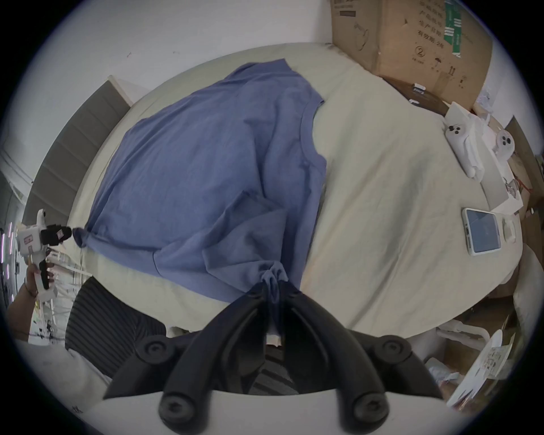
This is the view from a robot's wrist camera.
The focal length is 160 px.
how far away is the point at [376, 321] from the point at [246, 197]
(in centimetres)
approx. 20.1 centimetres
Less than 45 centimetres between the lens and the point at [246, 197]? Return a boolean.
true
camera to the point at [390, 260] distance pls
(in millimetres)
approx. 136 millimetres
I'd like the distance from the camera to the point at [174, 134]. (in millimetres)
approx. 293 millimetres
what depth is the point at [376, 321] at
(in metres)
approx. 0.118 metres
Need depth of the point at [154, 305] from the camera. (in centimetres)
approx. 16.4 centimetres
